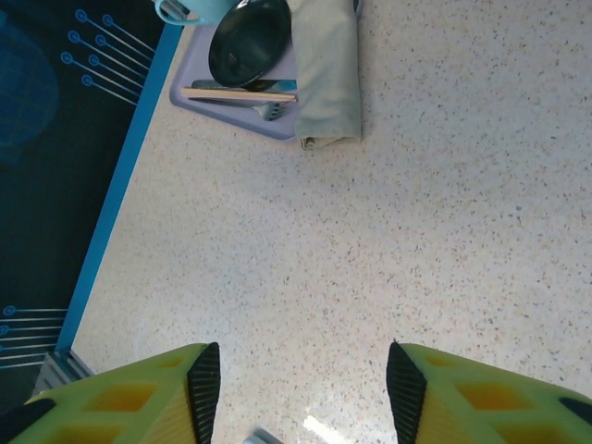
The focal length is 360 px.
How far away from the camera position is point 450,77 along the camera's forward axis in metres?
0.383

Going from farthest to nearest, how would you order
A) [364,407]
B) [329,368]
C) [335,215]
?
[335,215], [329,368], [364,407]

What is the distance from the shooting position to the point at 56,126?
61.3 centimetres

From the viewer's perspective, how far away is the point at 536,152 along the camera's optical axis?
329mm

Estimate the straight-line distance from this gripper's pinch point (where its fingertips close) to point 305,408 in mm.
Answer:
354

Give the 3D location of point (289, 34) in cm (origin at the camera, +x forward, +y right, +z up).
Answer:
(49.8, -1.1, 26.4)

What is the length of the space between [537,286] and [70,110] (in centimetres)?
72.4

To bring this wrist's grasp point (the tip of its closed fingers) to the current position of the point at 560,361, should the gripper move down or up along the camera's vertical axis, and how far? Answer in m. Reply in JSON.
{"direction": "down", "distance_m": 0.077}

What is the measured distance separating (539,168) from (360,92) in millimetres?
205

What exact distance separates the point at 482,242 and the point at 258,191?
11.10 inches

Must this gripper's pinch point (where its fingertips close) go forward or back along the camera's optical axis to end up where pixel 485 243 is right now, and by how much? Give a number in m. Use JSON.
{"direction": "forward", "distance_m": 0.245}

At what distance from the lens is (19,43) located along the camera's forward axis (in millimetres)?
545

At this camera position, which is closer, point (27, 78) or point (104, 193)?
point (27, 78)

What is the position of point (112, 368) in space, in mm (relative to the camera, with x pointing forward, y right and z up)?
(593, -305, -236)

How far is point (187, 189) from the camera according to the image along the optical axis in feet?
1.876

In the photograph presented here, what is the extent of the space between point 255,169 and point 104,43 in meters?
0.397

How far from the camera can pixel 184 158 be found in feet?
1.931

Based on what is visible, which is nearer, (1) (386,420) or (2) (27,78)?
(1) (386,420)

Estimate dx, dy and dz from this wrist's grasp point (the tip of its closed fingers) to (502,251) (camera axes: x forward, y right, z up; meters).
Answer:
(0.237, 0.187, 0.011)

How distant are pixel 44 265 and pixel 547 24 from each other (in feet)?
2.678

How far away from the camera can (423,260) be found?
1.199 ft

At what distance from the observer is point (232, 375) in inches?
18.23

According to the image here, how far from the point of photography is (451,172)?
14.39 inches

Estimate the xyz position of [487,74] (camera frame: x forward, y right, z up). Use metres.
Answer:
(0.364, 0.193, 0.153)

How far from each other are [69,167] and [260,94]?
1.284 ft

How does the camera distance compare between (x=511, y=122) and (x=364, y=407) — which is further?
(x=364, y=407)

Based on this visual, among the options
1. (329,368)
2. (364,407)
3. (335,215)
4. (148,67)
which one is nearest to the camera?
(364,407)
